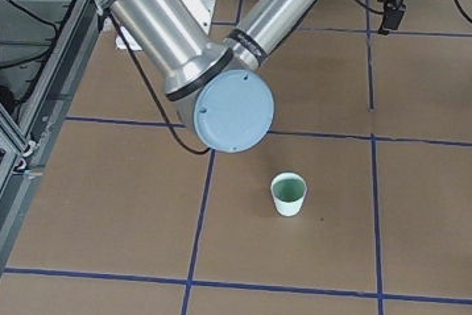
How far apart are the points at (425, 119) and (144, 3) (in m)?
0.862
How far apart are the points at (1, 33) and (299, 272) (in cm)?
222.8
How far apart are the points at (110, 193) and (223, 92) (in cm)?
62.0
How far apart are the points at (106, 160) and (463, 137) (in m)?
0.897
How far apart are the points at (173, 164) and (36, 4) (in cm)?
195.4
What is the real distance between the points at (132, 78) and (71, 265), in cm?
54.5
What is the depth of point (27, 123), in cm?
215.8
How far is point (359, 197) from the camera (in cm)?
114.4
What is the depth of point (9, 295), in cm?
100.5
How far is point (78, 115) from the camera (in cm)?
127.4
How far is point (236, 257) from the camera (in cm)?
105.5
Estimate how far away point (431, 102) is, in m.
1.306
